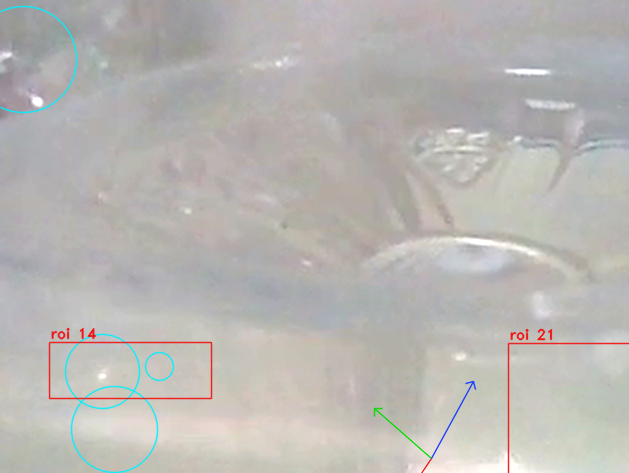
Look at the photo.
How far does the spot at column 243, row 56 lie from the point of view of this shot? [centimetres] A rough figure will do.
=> From the lens, the spot at column 243, row 56 is about 9 cm away.
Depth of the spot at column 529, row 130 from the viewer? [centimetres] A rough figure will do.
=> The range from the camera to the spot at column 529, row 130 is 8 cm.
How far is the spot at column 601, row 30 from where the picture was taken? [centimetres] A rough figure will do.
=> Looking through the camera, the spot at column 601, row 30 is about 8 cm away.
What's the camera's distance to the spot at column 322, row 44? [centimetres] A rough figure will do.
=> The spot at column 322, row 44 sits 9 cm from the camera.
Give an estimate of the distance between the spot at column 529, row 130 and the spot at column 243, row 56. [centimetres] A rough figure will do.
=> As the crow flies, the spot at column 529, row 130 to the spot at column 243, row 56 is 3 cm.
